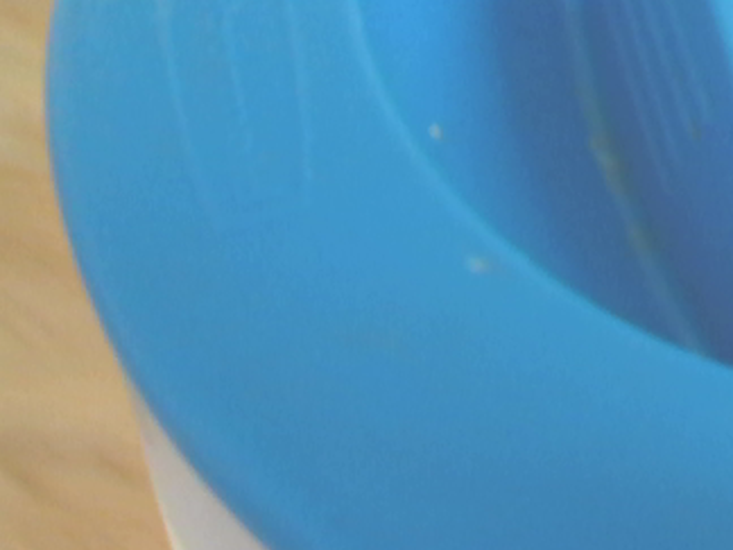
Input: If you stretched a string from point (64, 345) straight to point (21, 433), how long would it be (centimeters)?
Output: Best guess: 3.0 cm.
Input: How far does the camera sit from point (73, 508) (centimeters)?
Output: The camera is 38.2 cm from point (73, 508).
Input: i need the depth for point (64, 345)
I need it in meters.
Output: Roughly 0.411 m.
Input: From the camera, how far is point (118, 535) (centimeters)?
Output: 37.8 cm, roughly.
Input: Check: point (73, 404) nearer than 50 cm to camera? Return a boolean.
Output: true
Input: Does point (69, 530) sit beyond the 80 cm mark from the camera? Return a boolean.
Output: false
